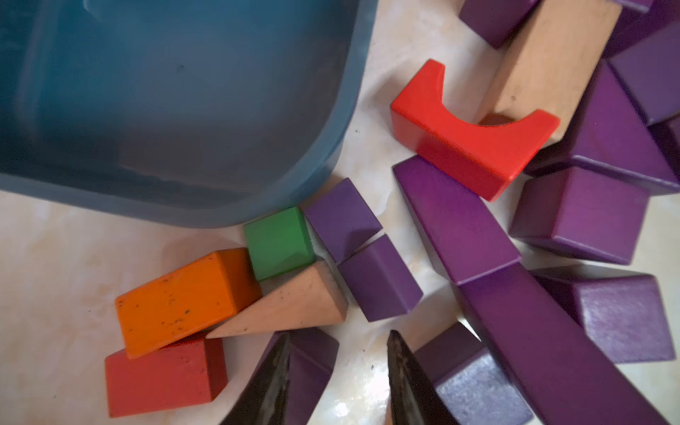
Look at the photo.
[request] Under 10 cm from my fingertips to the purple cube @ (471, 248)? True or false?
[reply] true
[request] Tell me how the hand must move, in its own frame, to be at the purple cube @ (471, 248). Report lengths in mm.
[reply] 59 to the right, 26 up, 23 forward
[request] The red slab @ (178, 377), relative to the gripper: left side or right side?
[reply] left
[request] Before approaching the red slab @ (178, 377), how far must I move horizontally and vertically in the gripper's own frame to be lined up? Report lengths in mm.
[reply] 81 to the left, 40 down
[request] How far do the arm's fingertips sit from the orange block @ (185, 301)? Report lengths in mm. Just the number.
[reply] 72
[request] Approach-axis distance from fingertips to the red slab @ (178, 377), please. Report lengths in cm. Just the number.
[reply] 1.0
